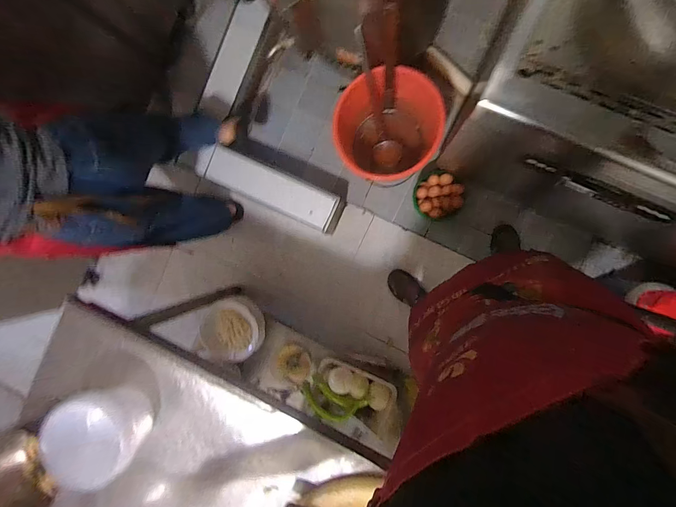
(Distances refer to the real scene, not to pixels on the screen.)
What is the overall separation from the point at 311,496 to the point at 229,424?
218mm

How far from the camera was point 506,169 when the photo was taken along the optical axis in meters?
1.271

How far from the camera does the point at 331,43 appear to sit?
1.126 m

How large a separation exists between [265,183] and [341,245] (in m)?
0.404

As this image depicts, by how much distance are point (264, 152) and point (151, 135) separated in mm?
528

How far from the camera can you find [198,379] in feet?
2.184

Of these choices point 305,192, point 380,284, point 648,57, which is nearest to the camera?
point 648,57

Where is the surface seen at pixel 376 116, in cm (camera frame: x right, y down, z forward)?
(14.1, -50.7, 119.3)

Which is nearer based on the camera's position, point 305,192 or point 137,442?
point 137,442

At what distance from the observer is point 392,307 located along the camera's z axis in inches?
54.70

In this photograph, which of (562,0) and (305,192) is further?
(305,192)

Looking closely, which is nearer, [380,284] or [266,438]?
[266,438]

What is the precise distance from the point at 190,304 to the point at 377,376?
713 millimetres

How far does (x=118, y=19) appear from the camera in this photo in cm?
106.8

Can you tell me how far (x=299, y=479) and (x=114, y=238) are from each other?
69.4cm

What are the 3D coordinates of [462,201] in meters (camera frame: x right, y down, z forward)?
(0.476, -0.200, 1.241)

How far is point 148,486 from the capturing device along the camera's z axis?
0.692m

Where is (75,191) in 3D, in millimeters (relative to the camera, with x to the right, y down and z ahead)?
(-532, -126, 655)

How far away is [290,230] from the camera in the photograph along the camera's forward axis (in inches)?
56.15

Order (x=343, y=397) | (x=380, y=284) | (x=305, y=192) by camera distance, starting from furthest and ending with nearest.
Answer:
(x=380, y=284) → (x=305, y=192) → (x=343, y=397)

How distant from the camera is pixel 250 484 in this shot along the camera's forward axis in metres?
0.654

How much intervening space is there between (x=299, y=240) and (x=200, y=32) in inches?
38.29

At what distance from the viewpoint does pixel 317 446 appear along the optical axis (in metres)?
0.651
